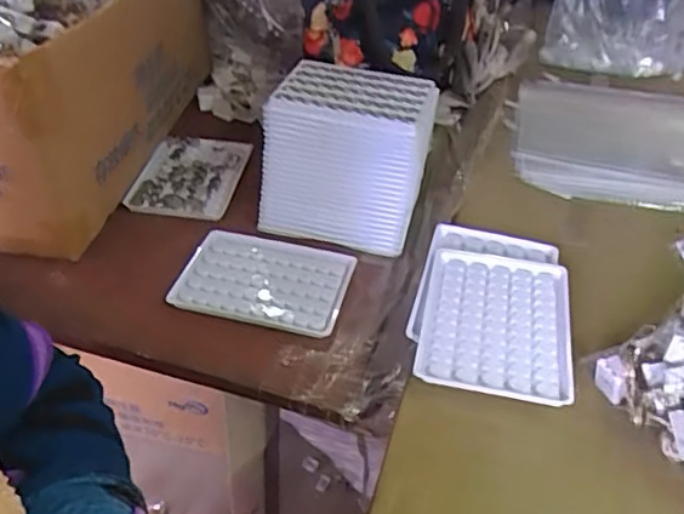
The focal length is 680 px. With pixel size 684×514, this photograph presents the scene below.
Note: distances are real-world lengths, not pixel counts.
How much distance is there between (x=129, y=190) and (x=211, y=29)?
0.271m

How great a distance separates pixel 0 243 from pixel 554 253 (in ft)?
1.401

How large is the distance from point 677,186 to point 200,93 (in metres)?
0.497

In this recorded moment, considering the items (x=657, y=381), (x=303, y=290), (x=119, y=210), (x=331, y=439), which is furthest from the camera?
(x=331, y=439)

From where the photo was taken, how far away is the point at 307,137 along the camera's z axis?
1.777ft

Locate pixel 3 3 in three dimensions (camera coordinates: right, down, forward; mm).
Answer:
(-252, -189, 509)

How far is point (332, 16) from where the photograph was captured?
0.635 meters

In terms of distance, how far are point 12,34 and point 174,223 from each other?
194 millimetres

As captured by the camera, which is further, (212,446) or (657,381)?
(212,446)

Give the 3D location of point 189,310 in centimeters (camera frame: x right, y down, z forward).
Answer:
(-11.6, 4.1, 52.0)

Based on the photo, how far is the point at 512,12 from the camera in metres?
0.913

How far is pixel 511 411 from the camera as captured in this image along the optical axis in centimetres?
40.5

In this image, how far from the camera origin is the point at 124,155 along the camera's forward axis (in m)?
0.595

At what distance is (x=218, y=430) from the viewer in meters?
1.166

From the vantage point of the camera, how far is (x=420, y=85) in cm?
58.2

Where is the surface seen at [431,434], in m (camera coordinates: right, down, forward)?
(0.051, 0.101, 0.389)

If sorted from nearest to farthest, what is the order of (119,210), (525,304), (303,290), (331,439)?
(525,304), (303,290), (119,210), (331,439)

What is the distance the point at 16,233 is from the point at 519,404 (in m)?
0.393

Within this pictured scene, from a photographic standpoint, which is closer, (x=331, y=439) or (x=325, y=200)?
(x=325, y=200)

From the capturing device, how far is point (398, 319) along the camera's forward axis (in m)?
0.511

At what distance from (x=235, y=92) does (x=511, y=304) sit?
443 millimetres

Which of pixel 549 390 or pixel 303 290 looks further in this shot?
pixel 303 290

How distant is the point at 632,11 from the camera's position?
0.877m
